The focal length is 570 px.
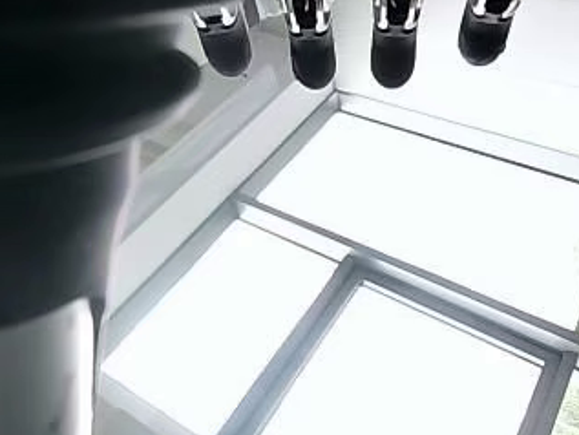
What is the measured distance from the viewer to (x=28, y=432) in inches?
2.70

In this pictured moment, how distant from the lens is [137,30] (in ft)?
0.19

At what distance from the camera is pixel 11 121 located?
0.176ft

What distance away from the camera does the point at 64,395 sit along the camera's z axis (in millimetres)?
71

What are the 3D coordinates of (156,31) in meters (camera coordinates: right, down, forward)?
(-0.014, -0.019, 0.059)

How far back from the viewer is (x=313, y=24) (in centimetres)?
15.4

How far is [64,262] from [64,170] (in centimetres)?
1.0

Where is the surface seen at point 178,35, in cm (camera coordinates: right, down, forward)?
(-1.2, -2.0, 6.4)

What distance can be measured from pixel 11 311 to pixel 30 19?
29mm

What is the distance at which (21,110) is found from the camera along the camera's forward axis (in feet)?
0.18

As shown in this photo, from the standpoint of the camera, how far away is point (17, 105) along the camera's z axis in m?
0.05

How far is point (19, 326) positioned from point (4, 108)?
0.076 ft

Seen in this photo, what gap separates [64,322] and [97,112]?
0.97 inches

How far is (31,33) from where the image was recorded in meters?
0.05

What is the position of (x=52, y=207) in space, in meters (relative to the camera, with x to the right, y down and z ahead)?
(-0.024, -0.001, 0.061)

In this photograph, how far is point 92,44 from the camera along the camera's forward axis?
0.06 meters
